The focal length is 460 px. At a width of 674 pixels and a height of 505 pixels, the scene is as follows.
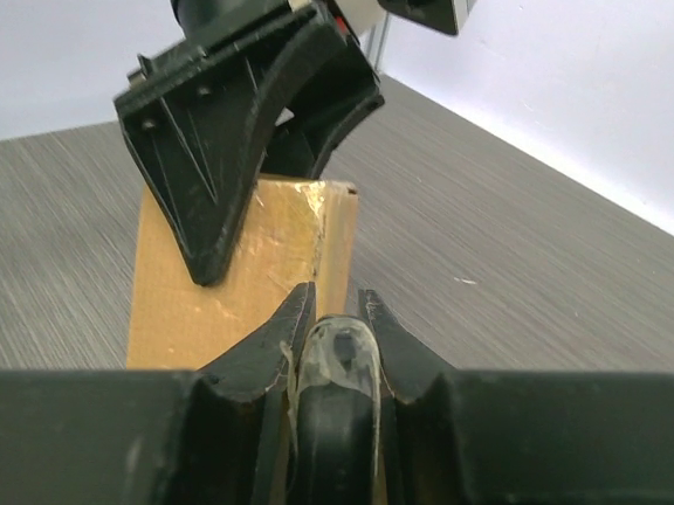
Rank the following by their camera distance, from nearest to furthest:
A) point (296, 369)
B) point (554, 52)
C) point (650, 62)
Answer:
point (296, 369)
point (650, 62)
point (554, 52)

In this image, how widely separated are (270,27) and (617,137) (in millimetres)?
622

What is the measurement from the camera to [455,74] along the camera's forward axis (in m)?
0.775

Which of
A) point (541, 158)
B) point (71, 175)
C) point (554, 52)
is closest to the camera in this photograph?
point (71, 175)

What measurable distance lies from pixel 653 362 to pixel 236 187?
422 millimetres

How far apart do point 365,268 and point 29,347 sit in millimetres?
275

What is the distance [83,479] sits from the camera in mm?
30

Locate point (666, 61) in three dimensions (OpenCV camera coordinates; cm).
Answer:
(41.2, -23.9, 55.8)

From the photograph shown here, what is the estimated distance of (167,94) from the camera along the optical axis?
7.17 inches

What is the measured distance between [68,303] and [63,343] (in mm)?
38

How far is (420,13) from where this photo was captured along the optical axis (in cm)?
19.7

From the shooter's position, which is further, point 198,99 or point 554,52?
point 554,52

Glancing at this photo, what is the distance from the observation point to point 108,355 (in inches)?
12.84

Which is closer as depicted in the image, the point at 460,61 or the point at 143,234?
the point at 143,234

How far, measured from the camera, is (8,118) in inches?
21.64

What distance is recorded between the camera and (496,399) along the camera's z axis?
0.108ft

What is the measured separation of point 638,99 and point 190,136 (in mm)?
633

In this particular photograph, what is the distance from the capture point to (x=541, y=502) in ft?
0.094

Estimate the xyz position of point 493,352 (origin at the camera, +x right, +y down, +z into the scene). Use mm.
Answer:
(134, 86, 391)

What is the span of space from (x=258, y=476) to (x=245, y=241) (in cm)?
14.3

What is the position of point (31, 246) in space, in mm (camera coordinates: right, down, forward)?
(-259, -6, 388)

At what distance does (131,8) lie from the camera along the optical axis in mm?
562

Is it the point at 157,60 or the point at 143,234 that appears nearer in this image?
the point at 157,60
